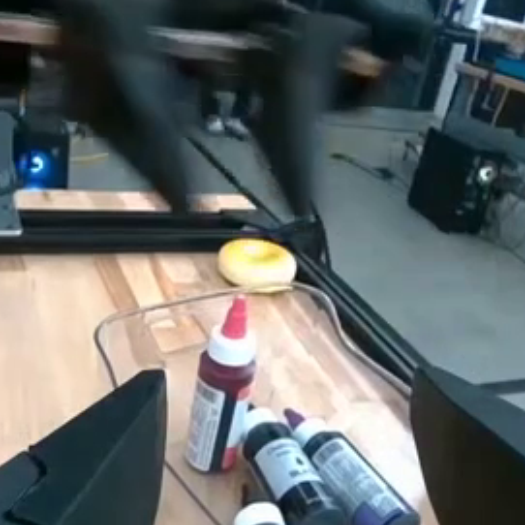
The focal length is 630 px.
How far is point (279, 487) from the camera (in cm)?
37.2
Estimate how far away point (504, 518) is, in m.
0.079
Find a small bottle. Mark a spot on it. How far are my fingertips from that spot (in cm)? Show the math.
Where the fingertips would meet: pixel (305, 407), depth ~ 10.9 cm
Small bottle: pixel (229, 359), depth ~ 37.5 cm
Forward = object depth - fingertip depth = 37.5 - 10.9 = 26.6 cm
Right of the fingertips ~ -1.9 cm
Down from the fingertips ~ 1.7 cm
Distance = sqrt(forward**2 + right**2 + down**2) = sqrt(26.6**2 + (-1.9)**2 + 1.7**2) = 26.7 cm
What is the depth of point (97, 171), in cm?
337.7
